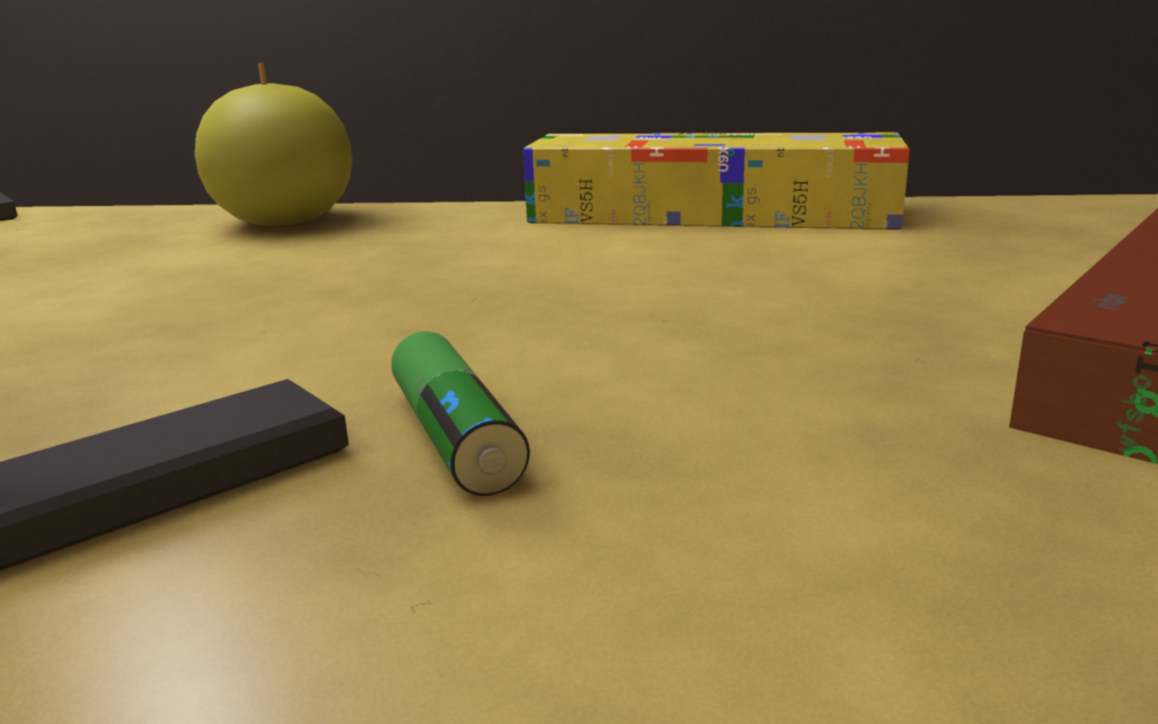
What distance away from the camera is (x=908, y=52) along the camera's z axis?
624 mm

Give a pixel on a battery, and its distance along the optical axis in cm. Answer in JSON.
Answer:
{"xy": [460, 415], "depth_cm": 20.3}

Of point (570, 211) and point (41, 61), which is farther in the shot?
point (41, 61)

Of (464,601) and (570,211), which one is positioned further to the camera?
(570,211)

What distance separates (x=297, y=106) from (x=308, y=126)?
0.011 meters

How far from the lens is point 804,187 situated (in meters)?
0.417

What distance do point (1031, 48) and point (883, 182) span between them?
0.972 ft

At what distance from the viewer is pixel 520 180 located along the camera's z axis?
68.6cm

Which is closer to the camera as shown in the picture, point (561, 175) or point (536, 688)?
point (536, 688)

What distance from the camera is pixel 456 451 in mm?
196

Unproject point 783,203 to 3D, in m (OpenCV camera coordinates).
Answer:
(0.094, -0.073, 0.422)

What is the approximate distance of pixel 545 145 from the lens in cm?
44.5

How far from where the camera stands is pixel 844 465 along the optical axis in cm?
21.1

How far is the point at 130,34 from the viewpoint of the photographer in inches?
26.66

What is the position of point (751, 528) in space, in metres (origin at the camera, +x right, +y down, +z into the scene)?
(0.035, 0.034, 0.188)

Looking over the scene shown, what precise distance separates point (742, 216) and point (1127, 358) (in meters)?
0.239

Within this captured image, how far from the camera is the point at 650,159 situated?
42.8 cm

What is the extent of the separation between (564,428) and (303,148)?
0.261m
